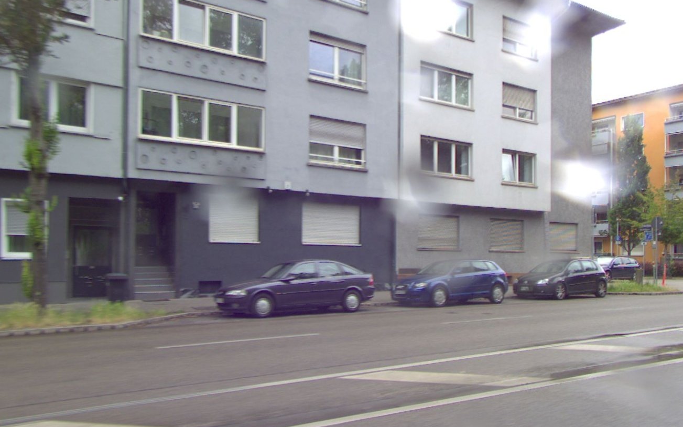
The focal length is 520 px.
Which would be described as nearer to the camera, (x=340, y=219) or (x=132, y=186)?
(x=132, y=186)

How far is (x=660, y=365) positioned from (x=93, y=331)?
30.3ft

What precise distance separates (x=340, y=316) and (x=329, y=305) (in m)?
3.05

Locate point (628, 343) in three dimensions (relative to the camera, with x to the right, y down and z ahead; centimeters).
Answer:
(445, 194, 800)

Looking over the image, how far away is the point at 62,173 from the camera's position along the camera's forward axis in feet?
46.9

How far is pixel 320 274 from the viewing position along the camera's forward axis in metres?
13.4

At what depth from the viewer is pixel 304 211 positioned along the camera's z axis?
18723 mm

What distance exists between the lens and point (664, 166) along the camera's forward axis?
46040mm

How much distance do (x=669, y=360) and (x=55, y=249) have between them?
562 inches

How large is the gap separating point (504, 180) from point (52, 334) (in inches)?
775

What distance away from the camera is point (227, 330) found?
9.44 m

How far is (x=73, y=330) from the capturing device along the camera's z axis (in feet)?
32.0

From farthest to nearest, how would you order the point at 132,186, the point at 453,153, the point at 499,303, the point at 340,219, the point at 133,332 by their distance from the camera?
the point at 453,153 > the point at 340,219 > the point at 132,186 > the point at 499,303 > the point at 133,332

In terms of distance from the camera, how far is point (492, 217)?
24094 mm

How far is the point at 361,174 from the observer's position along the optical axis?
19.6 meters

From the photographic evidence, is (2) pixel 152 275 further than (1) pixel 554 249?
No

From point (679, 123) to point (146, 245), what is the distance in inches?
1745

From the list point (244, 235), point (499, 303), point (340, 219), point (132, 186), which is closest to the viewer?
point (499, 303)

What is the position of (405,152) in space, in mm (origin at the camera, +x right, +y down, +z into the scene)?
(2537, -2315, 20785)

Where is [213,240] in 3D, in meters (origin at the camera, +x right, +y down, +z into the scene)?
(-4.21, 0.86, 16.75)

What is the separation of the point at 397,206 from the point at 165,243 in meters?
9.04

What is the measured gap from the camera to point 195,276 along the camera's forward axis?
16.3 m

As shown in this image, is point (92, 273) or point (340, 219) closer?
point (92, 273)
